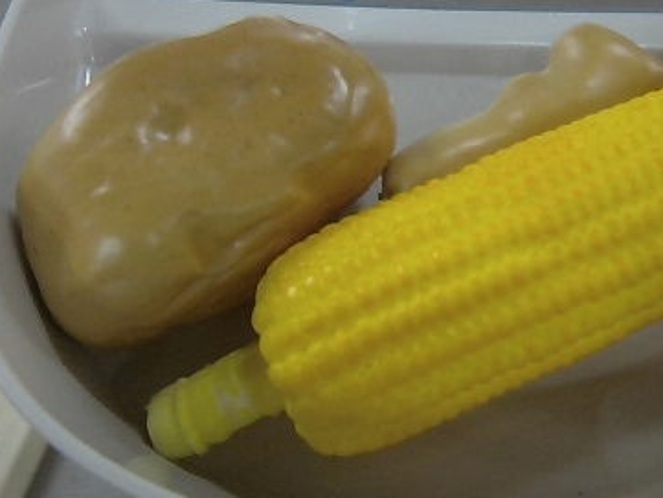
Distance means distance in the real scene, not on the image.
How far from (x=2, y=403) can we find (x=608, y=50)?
1.157ft

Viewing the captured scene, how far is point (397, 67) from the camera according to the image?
254 millimetres

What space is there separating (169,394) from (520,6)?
0.43 metres

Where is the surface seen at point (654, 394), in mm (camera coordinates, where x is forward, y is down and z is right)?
(205, 35, 79)

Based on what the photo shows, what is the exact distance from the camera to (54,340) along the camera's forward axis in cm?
20.0

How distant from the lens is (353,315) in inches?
6.56

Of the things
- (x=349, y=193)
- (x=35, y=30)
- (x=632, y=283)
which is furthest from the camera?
(x=35, y=30)

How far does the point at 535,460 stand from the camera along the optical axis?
20.1cm

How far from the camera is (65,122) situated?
20.0cm

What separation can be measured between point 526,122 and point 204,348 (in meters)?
0.09

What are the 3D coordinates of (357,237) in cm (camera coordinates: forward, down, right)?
(17.6, -0.2, 0.5)

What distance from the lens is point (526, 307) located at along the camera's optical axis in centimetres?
16.4

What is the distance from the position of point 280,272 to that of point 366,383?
2.9cm

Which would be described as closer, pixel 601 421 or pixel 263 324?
pixel 263 324

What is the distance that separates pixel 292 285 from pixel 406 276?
0.02 m

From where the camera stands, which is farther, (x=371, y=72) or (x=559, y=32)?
(x=559, y=32)

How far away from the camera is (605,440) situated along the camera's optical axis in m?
0.20

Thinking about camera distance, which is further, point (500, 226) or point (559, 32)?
point (559, 32)

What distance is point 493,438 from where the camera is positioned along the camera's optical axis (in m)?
0.21

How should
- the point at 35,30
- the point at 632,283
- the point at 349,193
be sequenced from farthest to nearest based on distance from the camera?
the point at 35,30
the point at 349,193
the point at 632,283

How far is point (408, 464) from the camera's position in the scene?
0.20m

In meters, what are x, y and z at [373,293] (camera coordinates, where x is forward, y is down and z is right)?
(0.167, 0.009, 0.008)
